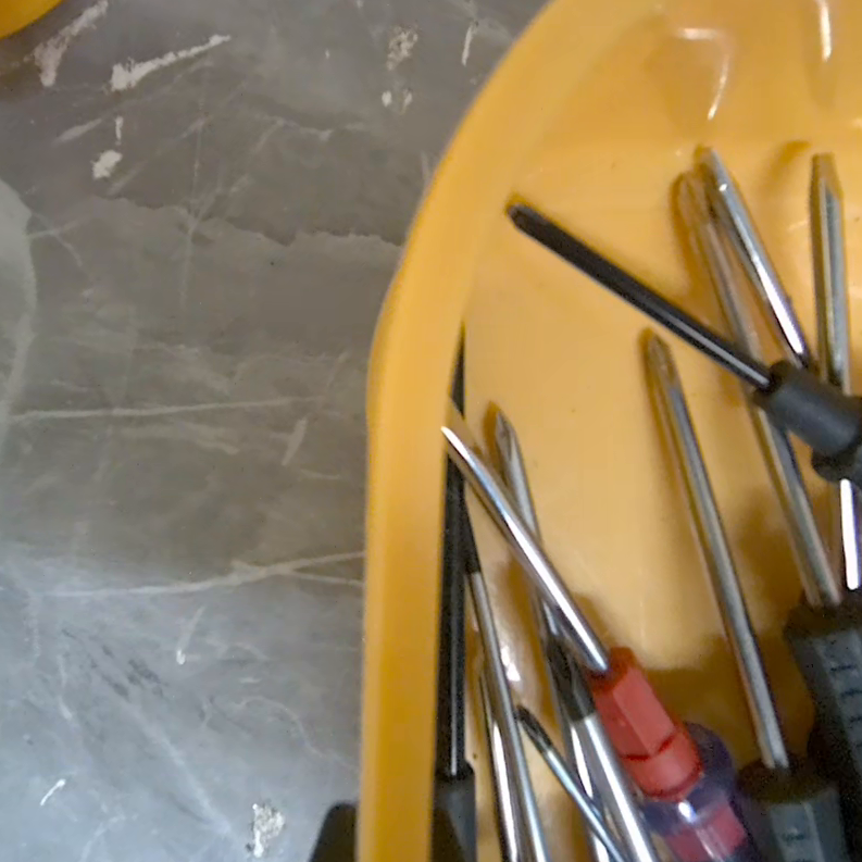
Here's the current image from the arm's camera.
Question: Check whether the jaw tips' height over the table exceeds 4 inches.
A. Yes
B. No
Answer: B

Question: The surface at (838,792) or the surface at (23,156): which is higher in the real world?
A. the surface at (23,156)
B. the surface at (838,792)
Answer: B

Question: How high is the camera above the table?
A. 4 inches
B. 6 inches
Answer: B

